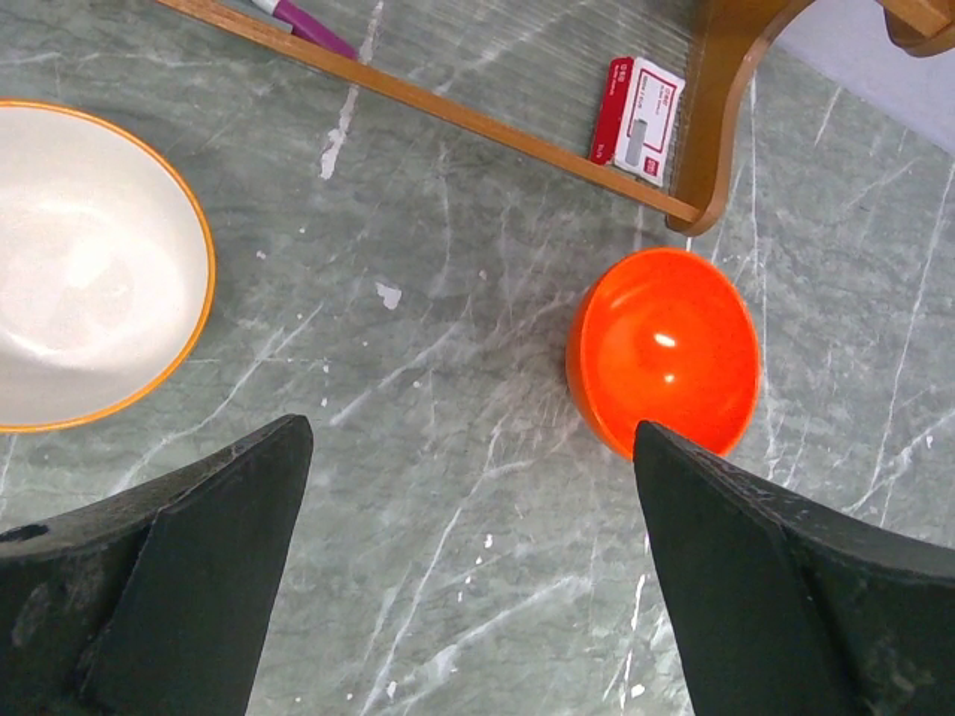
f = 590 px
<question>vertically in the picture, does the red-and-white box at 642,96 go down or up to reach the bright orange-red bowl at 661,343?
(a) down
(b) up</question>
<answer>a</answer>
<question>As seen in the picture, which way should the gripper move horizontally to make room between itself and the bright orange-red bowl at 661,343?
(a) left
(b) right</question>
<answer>a</answer>
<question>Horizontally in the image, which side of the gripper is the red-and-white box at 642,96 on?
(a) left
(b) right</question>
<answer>b</answer>
